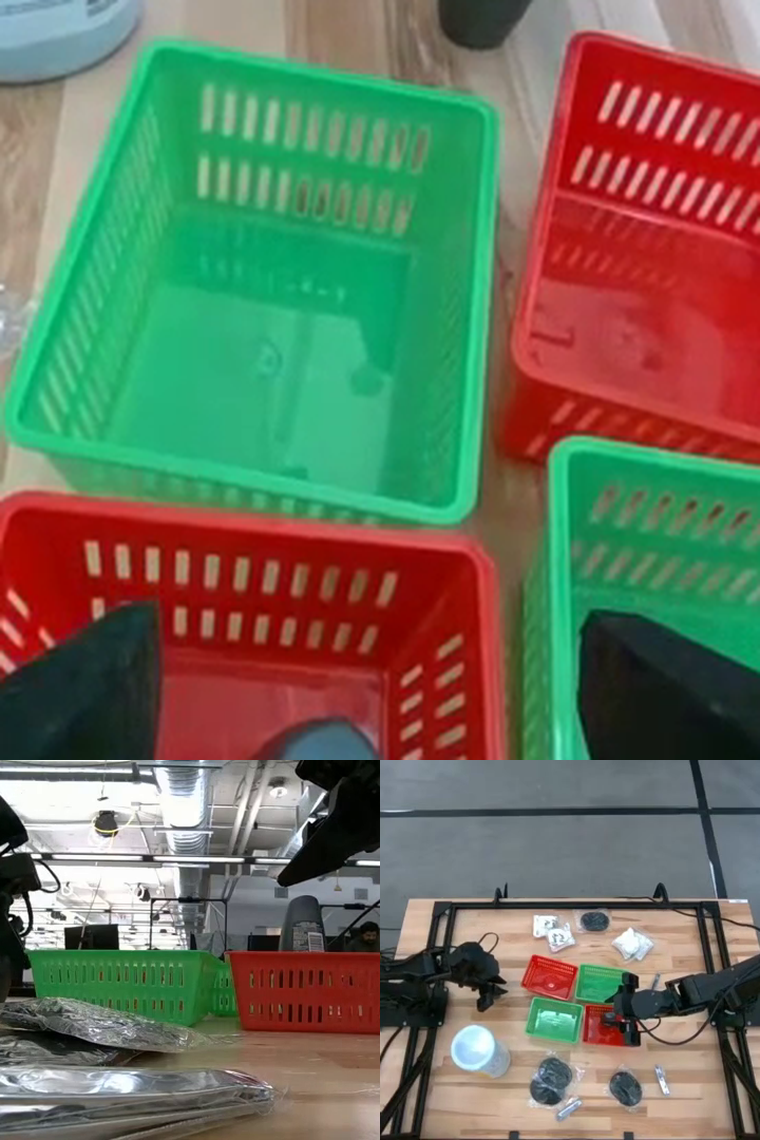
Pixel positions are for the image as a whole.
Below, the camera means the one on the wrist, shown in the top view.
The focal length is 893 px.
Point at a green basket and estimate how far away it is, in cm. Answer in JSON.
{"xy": [229, 152], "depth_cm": 30.2}
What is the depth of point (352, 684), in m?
0.242
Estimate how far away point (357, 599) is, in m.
0.219
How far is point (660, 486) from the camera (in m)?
0.224
